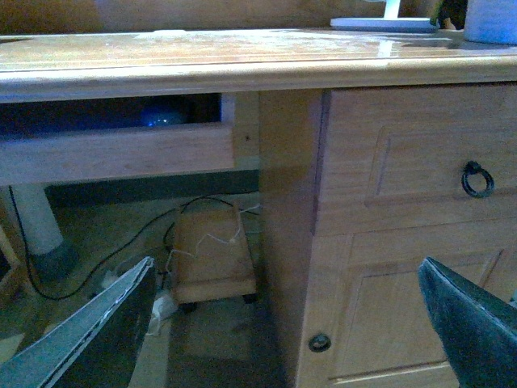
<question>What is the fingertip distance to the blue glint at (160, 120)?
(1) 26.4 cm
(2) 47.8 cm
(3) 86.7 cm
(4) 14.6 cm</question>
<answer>1</answer>
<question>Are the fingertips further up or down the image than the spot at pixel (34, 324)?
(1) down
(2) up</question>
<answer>2</answer>
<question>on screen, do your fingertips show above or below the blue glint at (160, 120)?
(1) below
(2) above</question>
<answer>1</answer>
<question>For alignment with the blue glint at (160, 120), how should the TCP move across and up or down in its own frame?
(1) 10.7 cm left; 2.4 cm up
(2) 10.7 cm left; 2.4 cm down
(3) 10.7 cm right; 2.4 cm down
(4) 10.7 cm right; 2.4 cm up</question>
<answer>2</answer>
